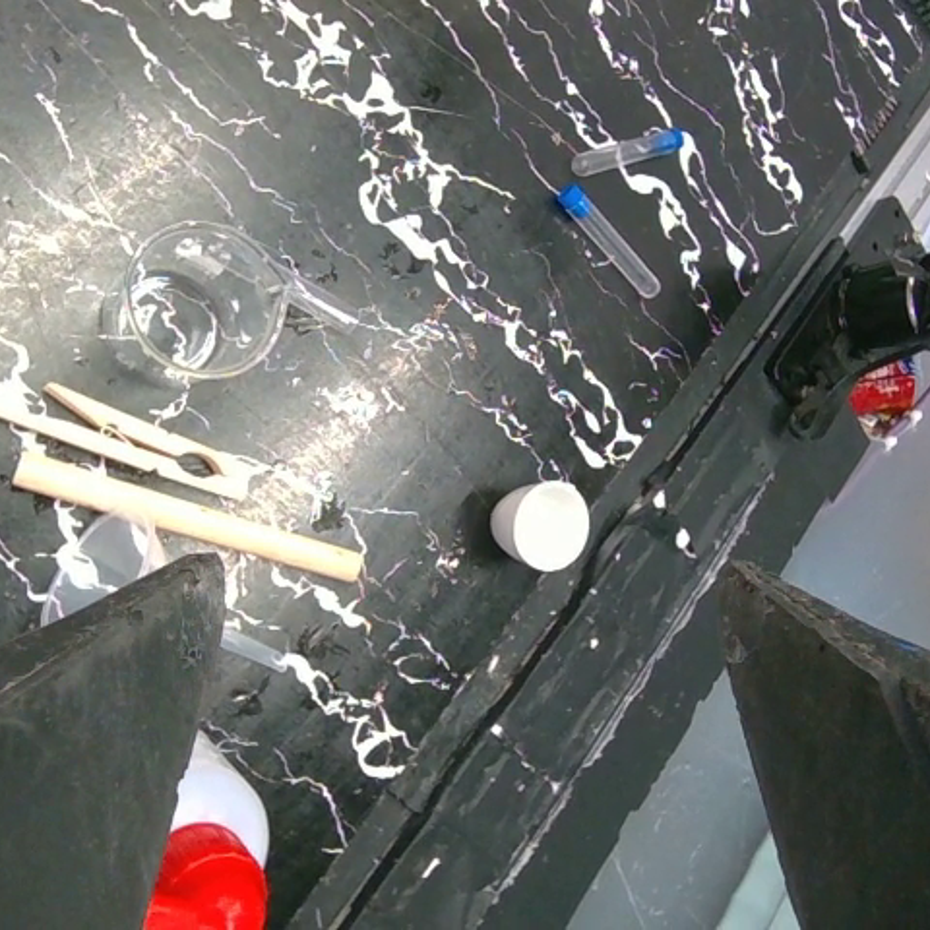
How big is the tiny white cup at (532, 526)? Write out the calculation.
True span ≈ 5.0 cm
Endpoints: (491, 526), (588, 526)
Span in pixels = 588 - 491 = 97 px
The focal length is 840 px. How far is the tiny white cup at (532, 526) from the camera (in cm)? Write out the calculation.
Distance from the camera = focal length * true span / span in pixels = 840 * 5.0 / 97 = 43.3 cm
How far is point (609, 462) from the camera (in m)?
0.493
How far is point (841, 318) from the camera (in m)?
0.574
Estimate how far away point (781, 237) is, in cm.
57.1
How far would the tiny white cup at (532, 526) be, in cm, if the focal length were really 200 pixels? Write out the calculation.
Distance from the camera = focal length * true span / span in pixels = 200 * 5.0 / 97 = 10.3 cm
